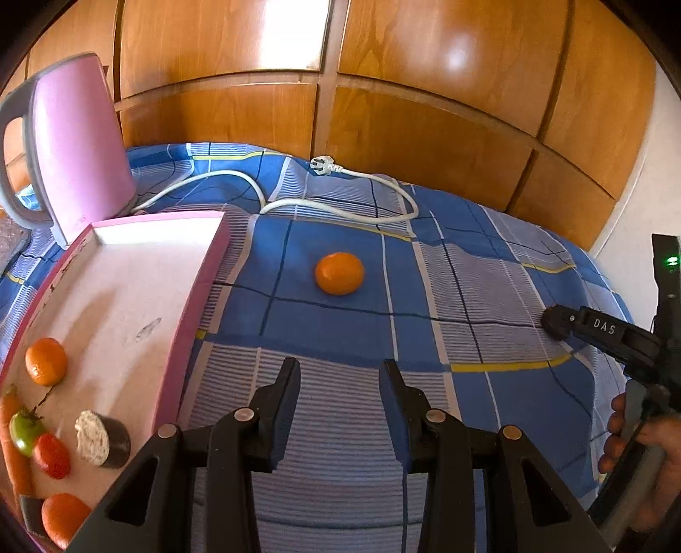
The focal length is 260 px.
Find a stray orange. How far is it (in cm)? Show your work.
Position in the image: (339, 273)
Edge pixels: (315, 273), (364, 273)
Apparent span = 364 - 315 = 49 px
True span ≈ 3.9 cm
Distance from the camera = focal length × true span / apparent span = 260 × 3.9 / 49 = 20.7 cm
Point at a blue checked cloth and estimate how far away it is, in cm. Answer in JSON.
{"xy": [457, 289], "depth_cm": 24.1}
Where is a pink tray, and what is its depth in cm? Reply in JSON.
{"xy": [124, 298], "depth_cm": 16.6}
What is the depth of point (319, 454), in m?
0.13
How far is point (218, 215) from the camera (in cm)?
20.5
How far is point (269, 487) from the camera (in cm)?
10.7
